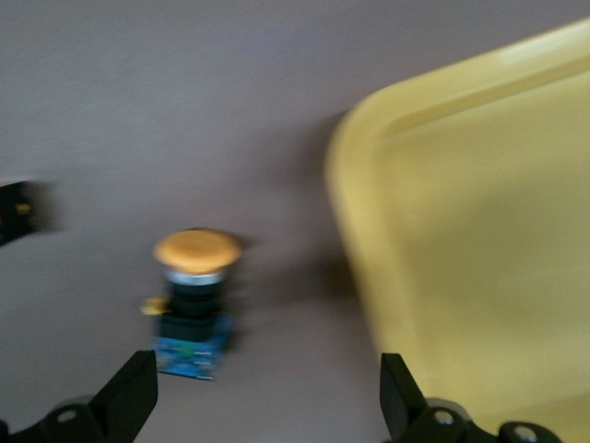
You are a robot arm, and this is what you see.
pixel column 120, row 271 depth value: 227 mm.
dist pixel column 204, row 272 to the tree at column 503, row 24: Tree not found.
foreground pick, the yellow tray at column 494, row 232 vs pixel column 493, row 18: Pixel column 493, row 18.
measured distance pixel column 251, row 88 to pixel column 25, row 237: 159 mm.
